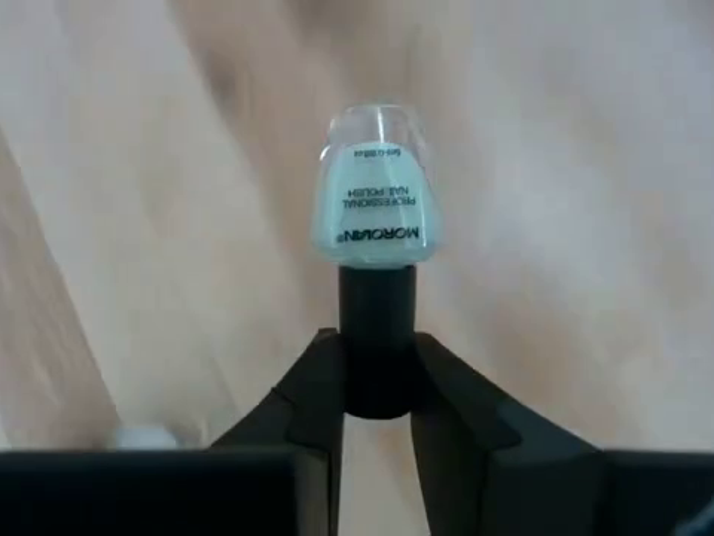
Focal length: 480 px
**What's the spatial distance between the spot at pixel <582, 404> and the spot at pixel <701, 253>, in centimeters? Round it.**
7 centimeters

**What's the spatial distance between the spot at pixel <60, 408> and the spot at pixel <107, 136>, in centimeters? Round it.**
11 centimeters

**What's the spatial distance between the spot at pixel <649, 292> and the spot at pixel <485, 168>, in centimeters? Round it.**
7 centimeters

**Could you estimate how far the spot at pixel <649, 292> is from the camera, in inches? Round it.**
7 inches

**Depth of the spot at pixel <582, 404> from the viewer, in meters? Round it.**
0.17 meters

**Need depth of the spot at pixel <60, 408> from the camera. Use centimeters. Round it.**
18 centimeters

